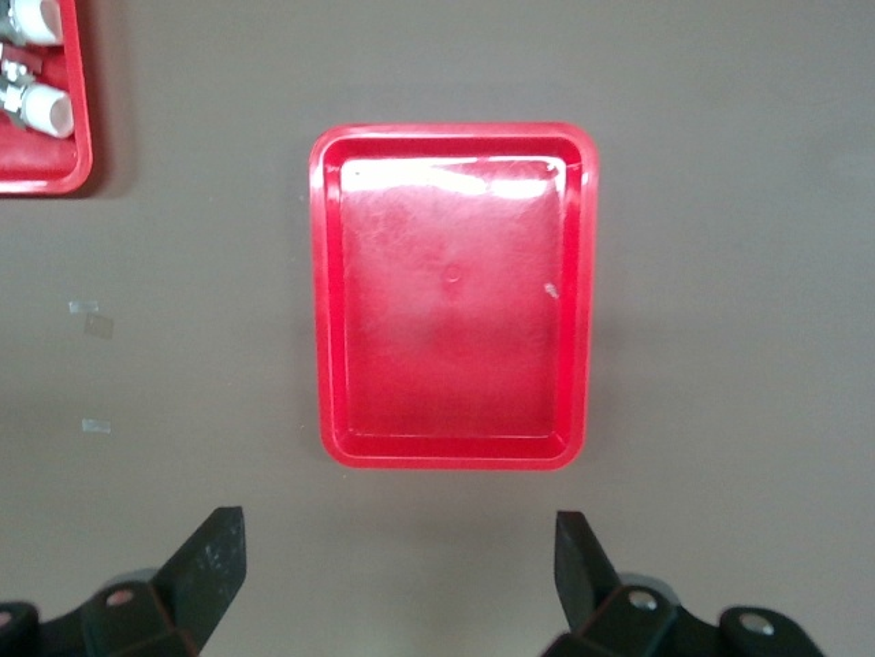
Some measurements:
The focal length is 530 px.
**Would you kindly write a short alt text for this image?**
An empty red tray lies on a grey surface in front of two black gripper fingers.

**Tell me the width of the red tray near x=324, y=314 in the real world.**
10.4 inches.

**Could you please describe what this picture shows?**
It shows an empty red tray on a grey surface, with part of another red tray holding white and metallic parts at the top left and two black gripper fingers at the bottom.

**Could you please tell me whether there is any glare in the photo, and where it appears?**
Yes, near the central tray's top edge

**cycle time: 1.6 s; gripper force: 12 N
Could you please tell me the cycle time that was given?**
1.6 s

